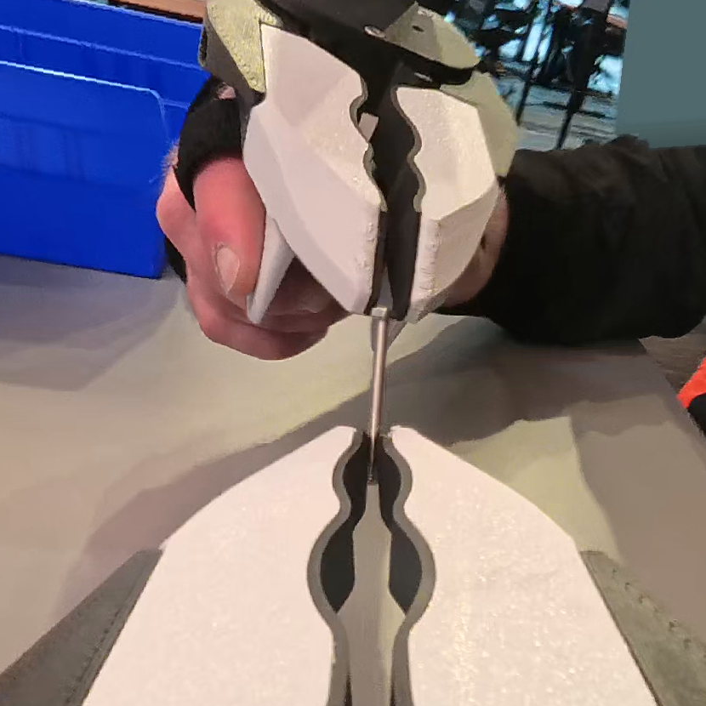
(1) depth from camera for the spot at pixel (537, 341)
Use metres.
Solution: 0.433 metres
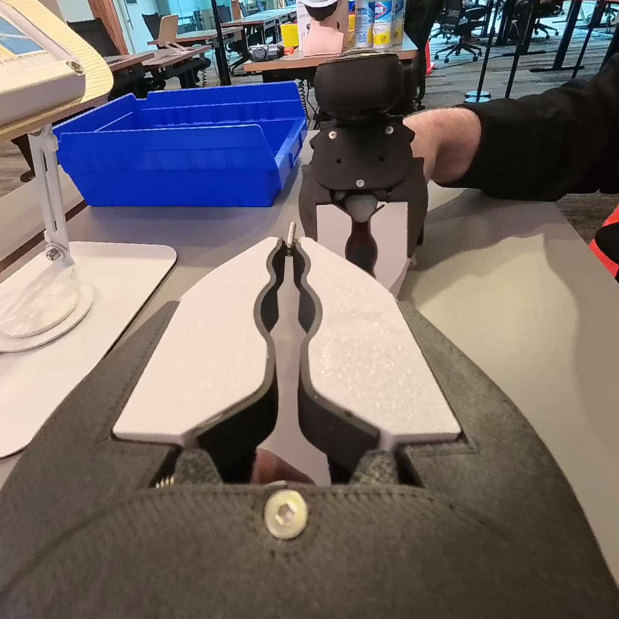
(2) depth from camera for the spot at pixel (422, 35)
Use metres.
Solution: 1.707 metres
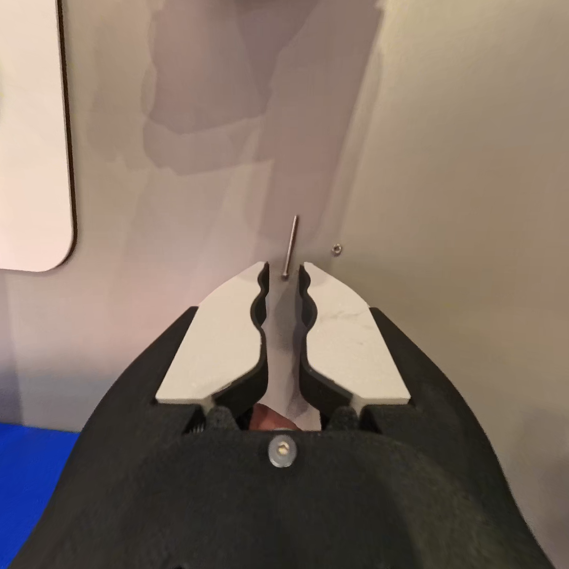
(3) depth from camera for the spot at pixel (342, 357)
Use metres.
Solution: 0.074 metres
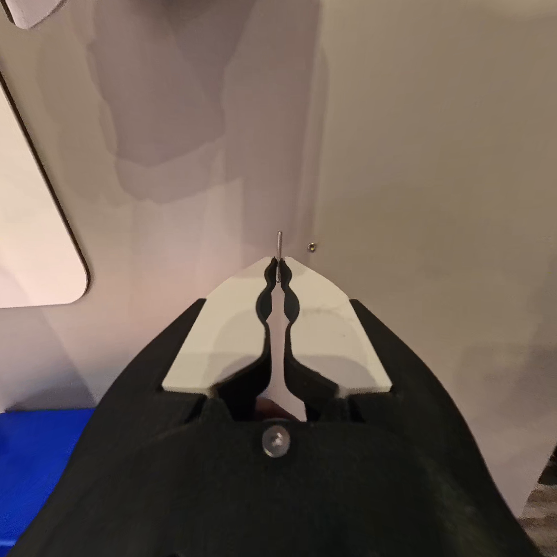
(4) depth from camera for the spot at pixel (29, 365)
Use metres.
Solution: 0.224 metres
